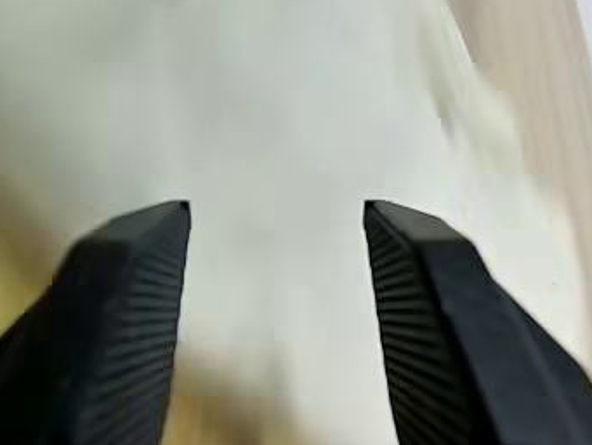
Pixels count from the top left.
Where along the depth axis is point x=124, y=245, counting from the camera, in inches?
~2.7 inches
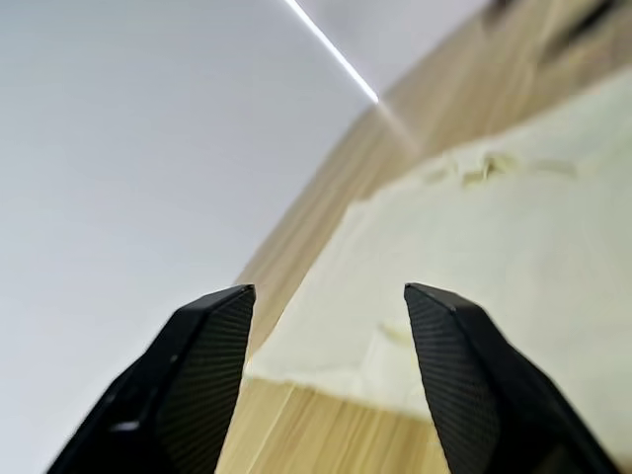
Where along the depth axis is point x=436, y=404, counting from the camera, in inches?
~3.1 inches
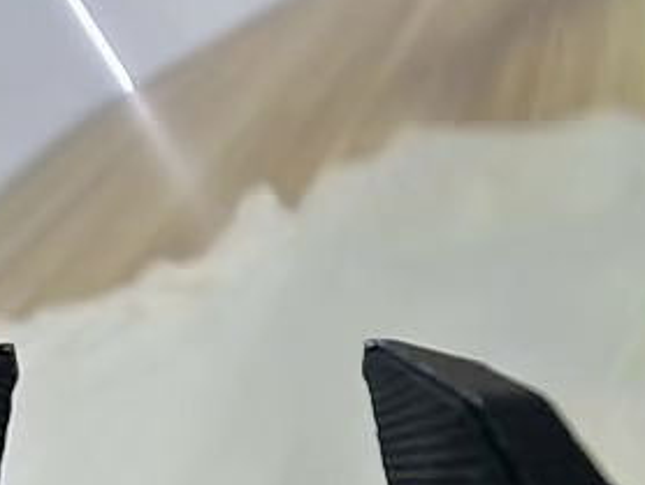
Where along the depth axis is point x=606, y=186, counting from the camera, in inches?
~11.3 inches
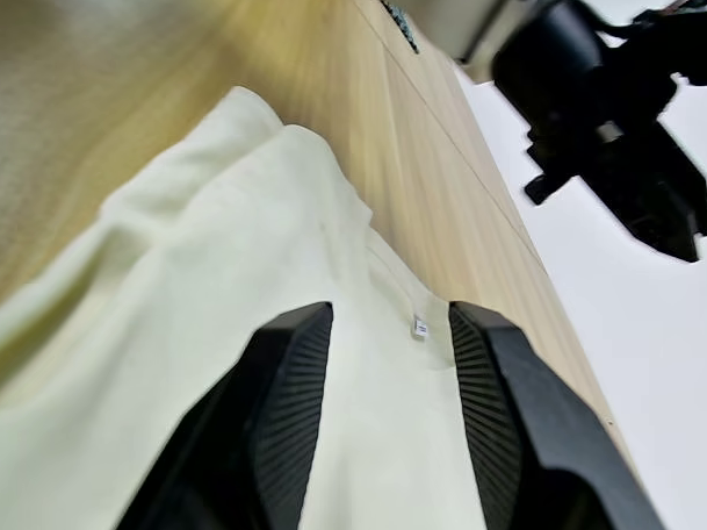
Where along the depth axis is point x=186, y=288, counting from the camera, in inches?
~6.2 inches
